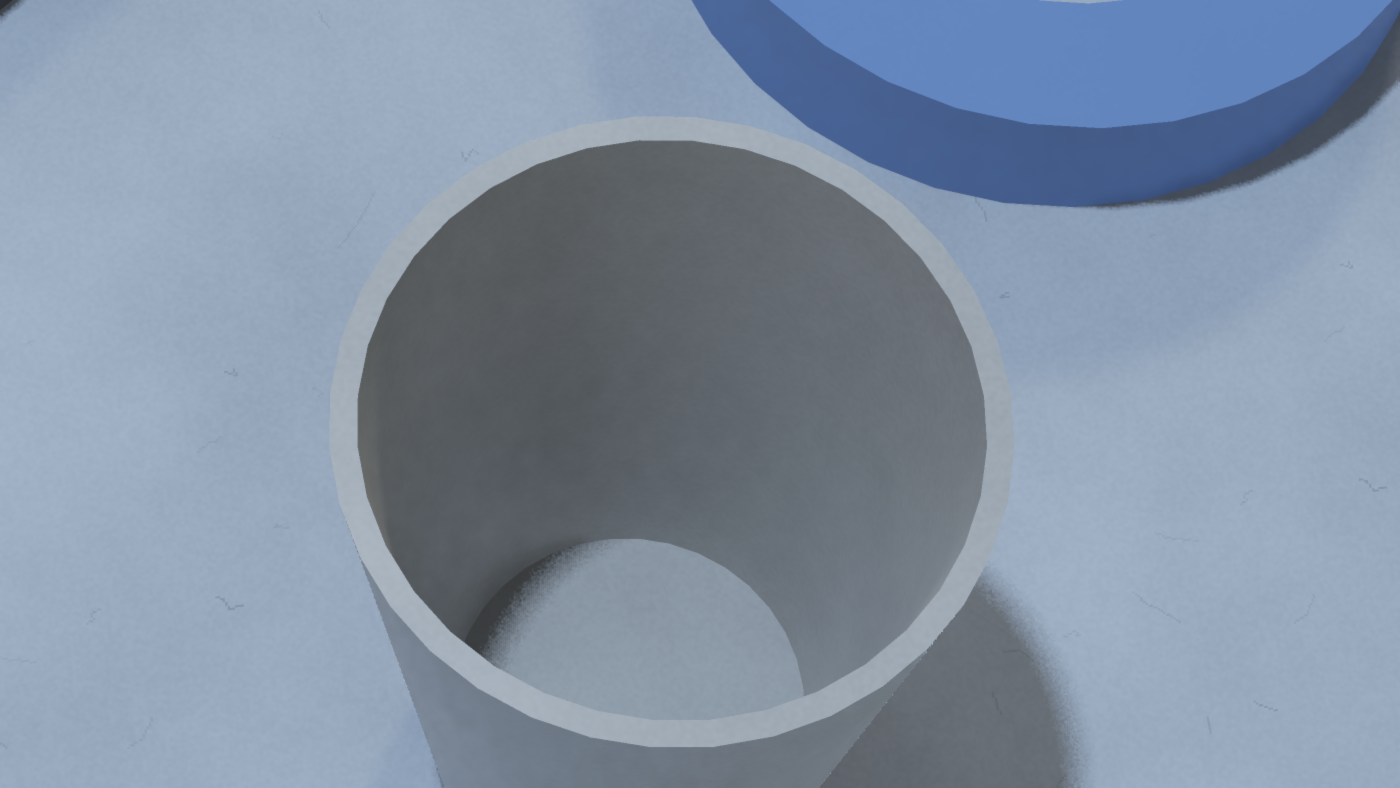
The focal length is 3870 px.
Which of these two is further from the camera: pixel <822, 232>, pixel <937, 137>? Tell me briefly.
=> Probably pixel <937, 137>.
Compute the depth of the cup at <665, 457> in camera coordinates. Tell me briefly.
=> Its depth is about 49.5 centimetres.
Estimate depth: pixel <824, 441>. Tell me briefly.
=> It's about 47.3 centimetres away.
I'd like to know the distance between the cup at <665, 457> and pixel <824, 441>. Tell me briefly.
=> That's roughly 3.0 centimetres.
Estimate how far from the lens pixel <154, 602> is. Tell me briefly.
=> Depth: 51.1 centimetres.
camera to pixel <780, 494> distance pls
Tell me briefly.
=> 49.0 centimetres from the camera.
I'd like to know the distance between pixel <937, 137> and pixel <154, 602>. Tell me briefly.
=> About 12.3 centimetres.
